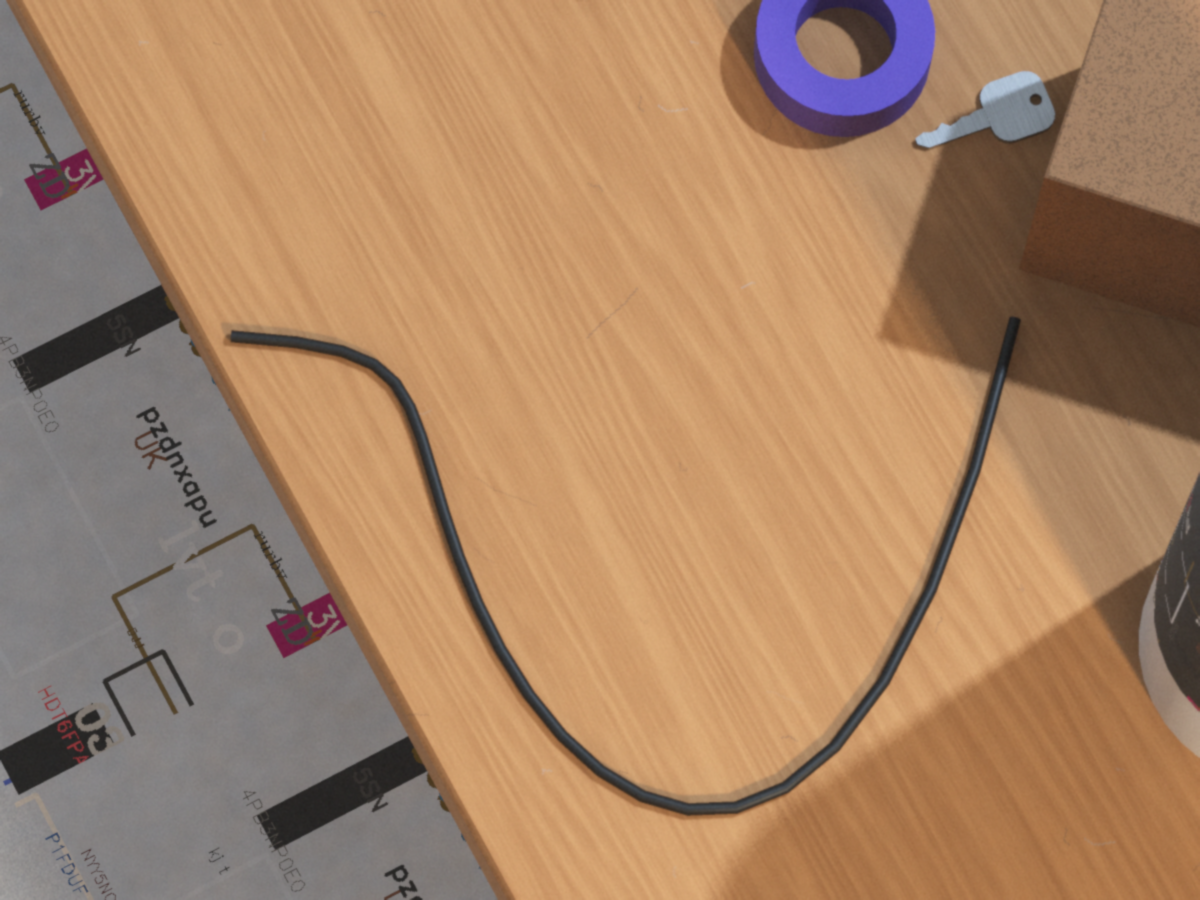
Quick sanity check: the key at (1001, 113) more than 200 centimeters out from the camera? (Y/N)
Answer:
N.
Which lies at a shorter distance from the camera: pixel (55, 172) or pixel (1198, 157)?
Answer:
Pixel (1198, 157).
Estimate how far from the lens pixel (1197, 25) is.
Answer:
158 centimeters.
